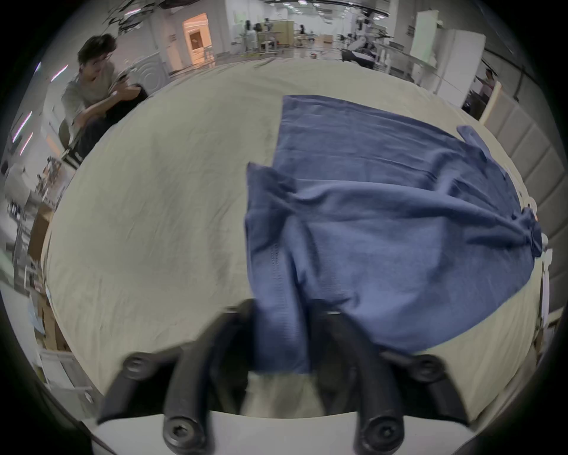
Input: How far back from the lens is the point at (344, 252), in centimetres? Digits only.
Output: 15.7
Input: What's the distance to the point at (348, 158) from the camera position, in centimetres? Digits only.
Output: 18.8
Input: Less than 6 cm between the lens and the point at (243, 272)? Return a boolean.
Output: False
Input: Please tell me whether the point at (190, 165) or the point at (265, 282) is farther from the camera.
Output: point at (190, 165)
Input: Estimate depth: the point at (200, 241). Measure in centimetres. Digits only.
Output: 13.8
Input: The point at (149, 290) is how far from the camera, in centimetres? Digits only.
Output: 11.8
